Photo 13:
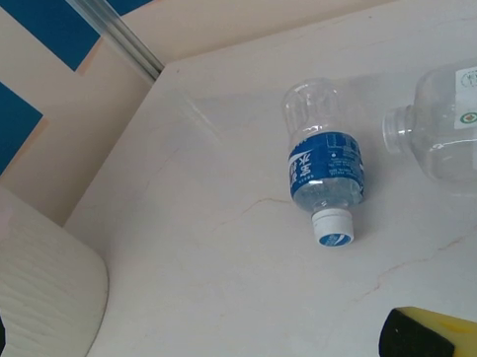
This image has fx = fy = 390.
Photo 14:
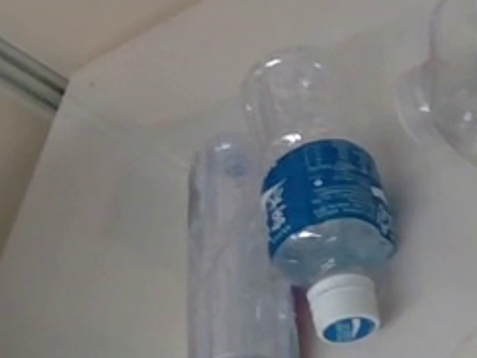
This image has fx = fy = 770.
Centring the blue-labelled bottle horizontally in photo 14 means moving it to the left.
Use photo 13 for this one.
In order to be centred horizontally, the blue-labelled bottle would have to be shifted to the left.
